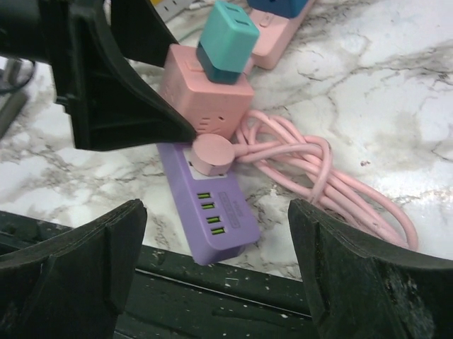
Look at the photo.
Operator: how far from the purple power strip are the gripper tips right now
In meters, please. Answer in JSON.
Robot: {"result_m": 0.072}
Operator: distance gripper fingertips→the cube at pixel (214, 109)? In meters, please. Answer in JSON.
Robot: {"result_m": 0.101}
